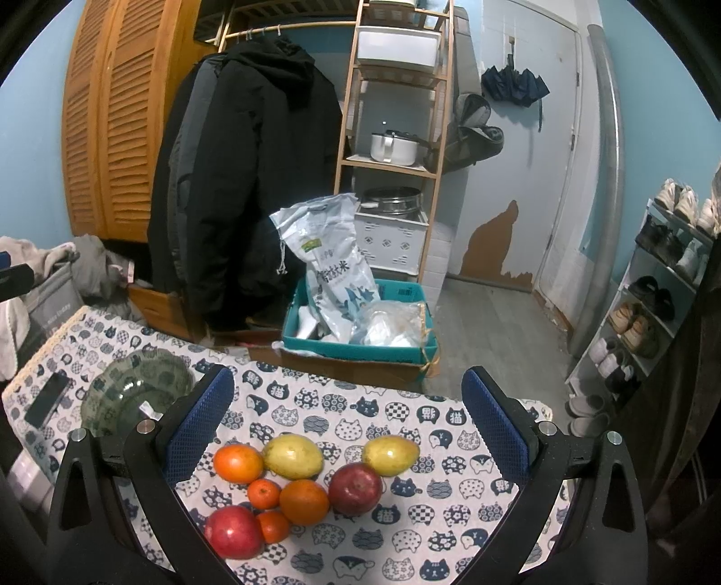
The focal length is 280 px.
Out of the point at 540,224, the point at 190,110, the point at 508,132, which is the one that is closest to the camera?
the point at 190,110

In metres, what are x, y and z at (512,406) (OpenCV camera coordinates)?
(0.055, 0.038, 0.075)

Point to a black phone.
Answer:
(47,405)

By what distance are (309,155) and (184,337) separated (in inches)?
31.84

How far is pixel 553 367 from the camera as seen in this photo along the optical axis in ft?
3.408

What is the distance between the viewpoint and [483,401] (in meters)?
0.086

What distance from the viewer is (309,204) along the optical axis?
60.9cm

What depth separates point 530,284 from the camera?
163.3 centimetres

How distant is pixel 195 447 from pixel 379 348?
536mm

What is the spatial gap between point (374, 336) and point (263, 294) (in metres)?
0.338

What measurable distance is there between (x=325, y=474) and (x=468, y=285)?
1.564 metres

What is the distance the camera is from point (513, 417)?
0.070 meters

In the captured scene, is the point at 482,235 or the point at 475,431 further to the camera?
the point at 482,235

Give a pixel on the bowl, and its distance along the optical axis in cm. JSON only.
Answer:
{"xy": [138, 389], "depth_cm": 39.6}

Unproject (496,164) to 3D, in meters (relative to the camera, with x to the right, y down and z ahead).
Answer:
(0.839, -0.724, 1.302)

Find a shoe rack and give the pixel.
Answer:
(654, 305)

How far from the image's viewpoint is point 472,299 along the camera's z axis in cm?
151.8

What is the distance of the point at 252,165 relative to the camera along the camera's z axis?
58.6 cm

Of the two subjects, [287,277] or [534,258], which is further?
[534,258]

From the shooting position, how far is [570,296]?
1.301 metres
